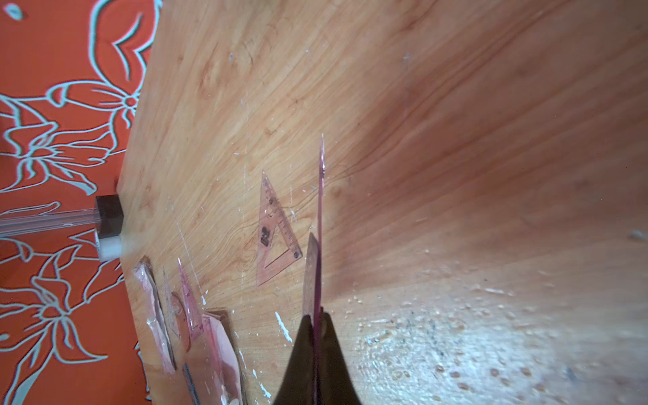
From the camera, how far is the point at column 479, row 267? 110 mm
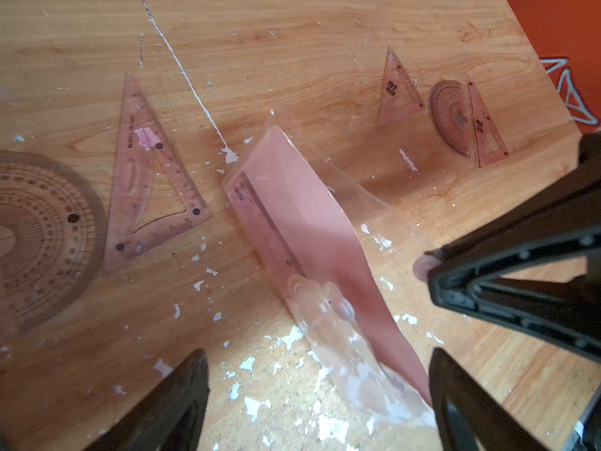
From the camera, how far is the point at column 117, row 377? 150 mm
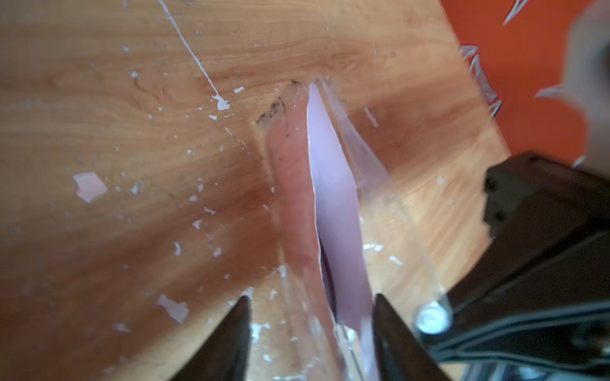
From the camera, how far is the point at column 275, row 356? 153 mm
